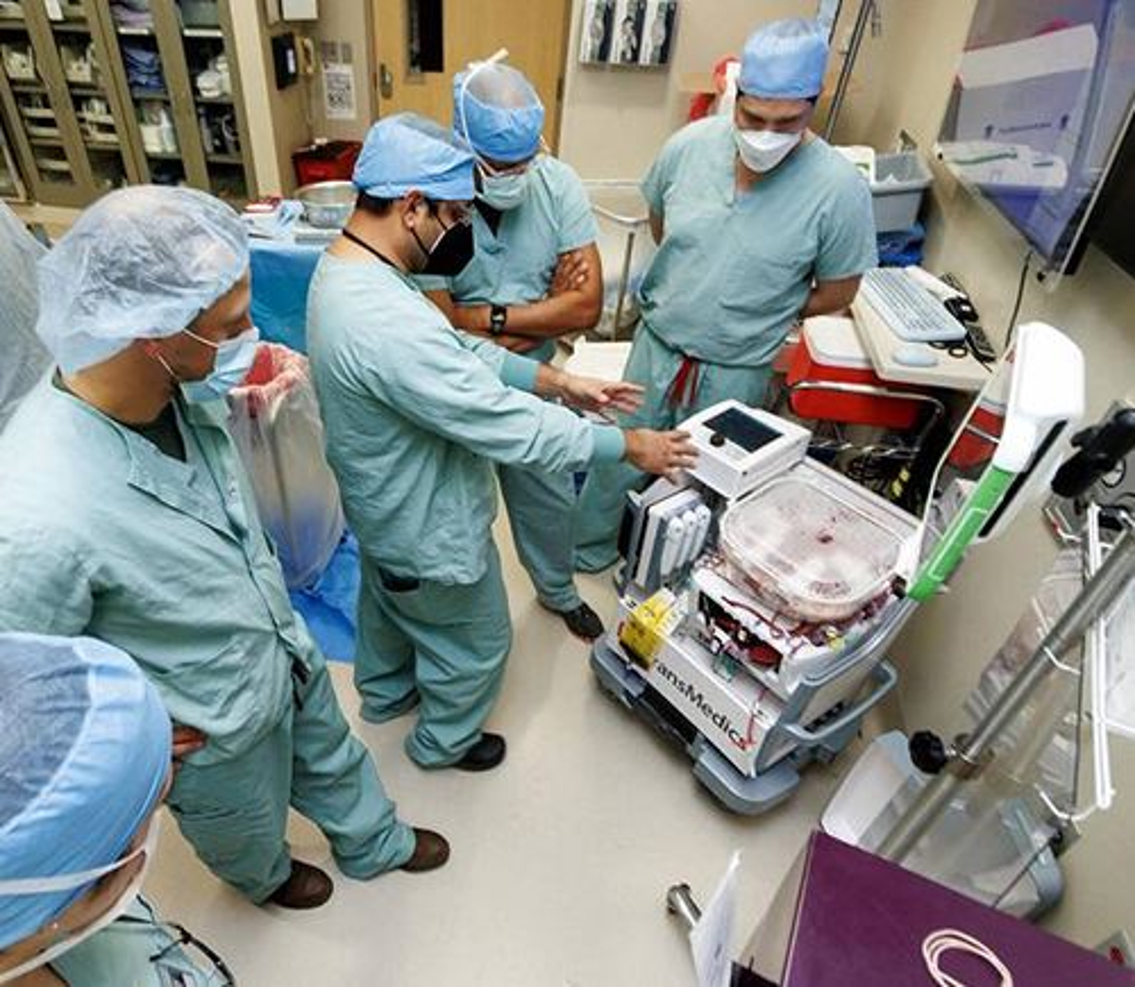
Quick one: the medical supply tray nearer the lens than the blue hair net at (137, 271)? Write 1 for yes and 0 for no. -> 0
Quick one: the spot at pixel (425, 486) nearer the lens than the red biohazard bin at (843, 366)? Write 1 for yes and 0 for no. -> 1
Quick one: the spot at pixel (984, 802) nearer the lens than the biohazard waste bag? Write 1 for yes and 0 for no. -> 1
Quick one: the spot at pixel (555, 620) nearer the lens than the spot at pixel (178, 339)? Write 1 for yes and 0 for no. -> 0
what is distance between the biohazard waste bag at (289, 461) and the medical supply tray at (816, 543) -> about 1.46m
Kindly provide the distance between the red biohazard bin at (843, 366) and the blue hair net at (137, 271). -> about 1.72m
